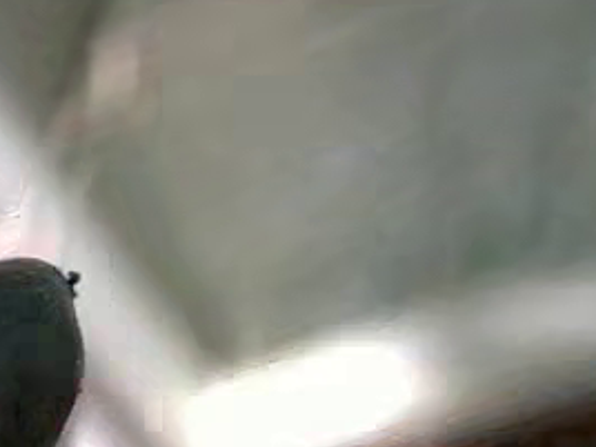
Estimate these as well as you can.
The surface at (x=525, y=294) lies at roughly 58 centimeters from the camera.
The depth at the surface at (x=283, y=419) is 59 centimeters.
Looking through the camera, the surface at (x=432, y=194) is about 55 centimeters away.
The surface at (x=510, y=103) has a depth from the camera of 52 centimeters.
The camera sees the surface at (x=14, y=43) at a depth of 51 centimeters.
In camera coordinates, the surface at (x=525, y=136) has a depth of 53 centimeters.
The distance of the surface at (x=283, y=419) from the surface at (x=14, y=43) is about 29 centimeters.
